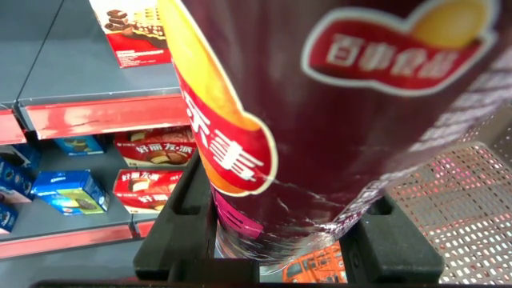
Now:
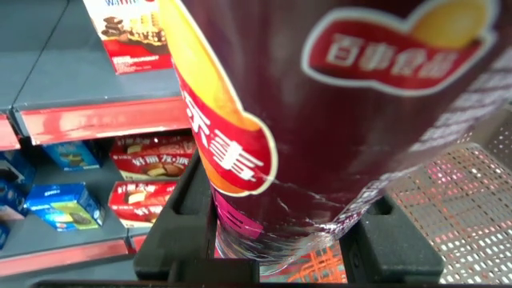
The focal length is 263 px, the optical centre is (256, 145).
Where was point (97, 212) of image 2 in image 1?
[102, 198]
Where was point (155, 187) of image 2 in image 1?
[159, 176]
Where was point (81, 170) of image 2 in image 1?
[85, 155]
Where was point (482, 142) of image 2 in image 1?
[487, 141]
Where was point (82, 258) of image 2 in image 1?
[87, 242]
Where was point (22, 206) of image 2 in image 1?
[29, 191]
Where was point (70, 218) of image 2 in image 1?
[76, 204]
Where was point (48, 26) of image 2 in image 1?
[49, 12]
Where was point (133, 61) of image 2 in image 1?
[137, 55]
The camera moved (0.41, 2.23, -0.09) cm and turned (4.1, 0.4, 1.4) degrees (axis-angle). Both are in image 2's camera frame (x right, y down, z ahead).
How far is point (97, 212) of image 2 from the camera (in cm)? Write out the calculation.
Match in image 1: (102, 198)
Lens distortion: small
Corrected for the turn = (102, 198) rotated by (-4.1, -0.4, -1.4) degrees = (98, 222)
Parallax in y = 222 - 212 = 10 px
Pixels from centre = 222 - 145 = 77 px
Depth = (focal length * move down - pixels from centre * move ahead) / parallax = (263 * 2.23 - 77 * (-0.09)) / 10 = (586.49 - (-6.93)) / 10 = 593.42 / 10 = 59.3 cm
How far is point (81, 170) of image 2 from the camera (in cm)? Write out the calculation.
Match in image 1: (85, 155)
Lens distortion: small
Corrected for the turn = (85, 155) rotated by (-4.1, -0.4, -1.4) degrees = (82, 178)
Parallax in y = 178 - 170 = 8 px, too small to triangulate
Estimated depth ~ 69.7 cm
